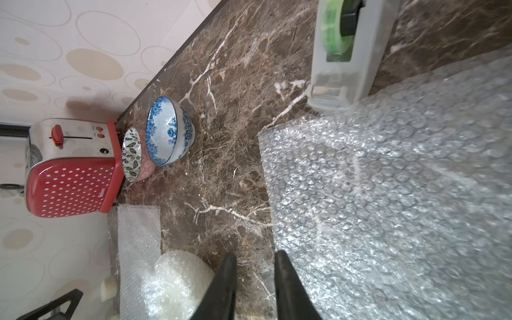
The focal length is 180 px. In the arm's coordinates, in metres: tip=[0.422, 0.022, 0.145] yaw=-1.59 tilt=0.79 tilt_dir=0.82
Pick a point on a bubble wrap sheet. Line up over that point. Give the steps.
Bubble wrap sheet: at (390, 180)
Spot straight below the gripper: (327, 212)
Gap right in the image: about 0.056 m
Gap up in the image: about 0.035 m
Image right, in the arm's axes = (cos(yaw), sin(yaw)) = (cos(-1.59), sin(-1.59)) = (-0.019, -1.000)
Image up, in the arm's axes = (-sin(yaw), cos(yaw)) = (1.000, -0.019)
Move = gap right * image right + gap up * image up = 0.056 * (-0.019, -1.000) + 0.035 * (1.000, -0.019) = (0.034, -0.057) m
New position = tip + move = (0.422, 0.022) + (0.034, -0.057) = (0.456, -0.035) m
Distance to move = sqrt(0.034^2 + (-0.057)^2) = 0.066 m
Lined up before the move (within 0.02 m)? 0.066 >= 0.02, so no
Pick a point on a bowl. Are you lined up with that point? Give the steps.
Bowl: at (169, 127)
Spot straight below the gripper: (327, 212)
Gap right in the image: about -0.305 m
Gap up in the image: about 0.120 m
Image right, in the arm's axes = (cos(yaw), sin(yaw)) = (cos(-1.59), sin(-1.59)) = (-0.019, -1.000)
Image up, in the arm's axes = (-sin(yaw), cos(yaw)) = (1.000, -0.019)
Move = gap right * image right + gap up * image up = -0.305 * (-0.019, -1.000) + 0.120 * (1.000, -0.019) = (0.126, 0.303) m
New position = tip + move = (0.422, 0.022) + (0.126, 0.303) = (0.548, 0.325) m
Distance to move = sqrt(0.126^2 + 0.303^2) = 0.328 m
Lined up (within 0.02 m)? 0.328 >= 0.02, so no
